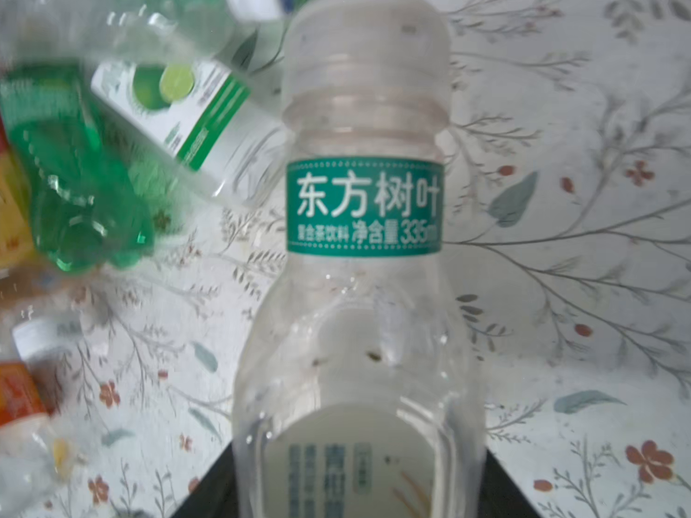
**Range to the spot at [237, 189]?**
It's about 17.7cm away.

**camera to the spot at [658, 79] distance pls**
Around 15.1cm.

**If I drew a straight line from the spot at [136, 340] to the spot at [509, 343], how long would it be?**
My estimate is 24.5cm.

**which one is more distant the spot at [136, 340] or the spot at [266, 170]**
The spot at [136, 340] is further away.

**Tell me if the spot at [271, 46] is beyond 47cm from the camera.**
No.

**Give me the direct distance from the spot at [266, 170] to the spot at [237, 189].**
It's about 2.3cm.

